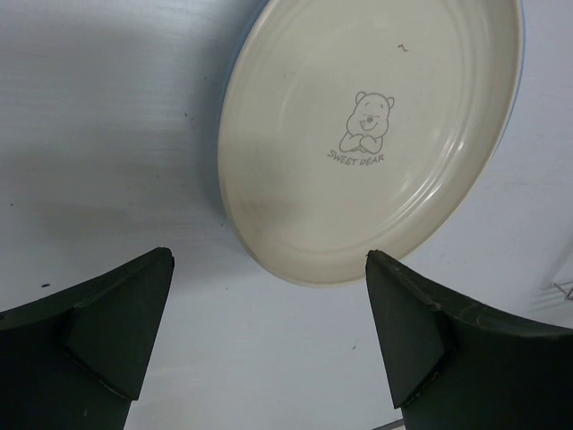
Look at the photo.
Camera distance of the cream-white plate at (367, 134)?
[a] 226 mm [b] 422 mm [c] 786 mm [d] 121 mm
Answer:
a
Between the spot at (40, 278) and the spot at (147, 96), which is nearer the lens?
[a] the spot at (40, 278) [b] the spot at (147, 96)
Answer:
b
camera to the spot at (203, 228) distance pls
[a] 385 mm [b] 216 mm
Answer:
b
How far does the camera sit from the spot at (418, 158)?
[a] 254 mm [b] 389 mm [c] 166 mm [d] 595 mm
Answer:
a
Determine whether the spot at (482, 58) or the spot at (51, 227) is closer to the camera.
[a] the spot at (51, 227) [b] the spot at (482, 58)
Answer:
a
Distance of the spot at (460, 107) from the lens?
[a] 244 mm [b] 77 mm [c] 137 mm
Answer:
a
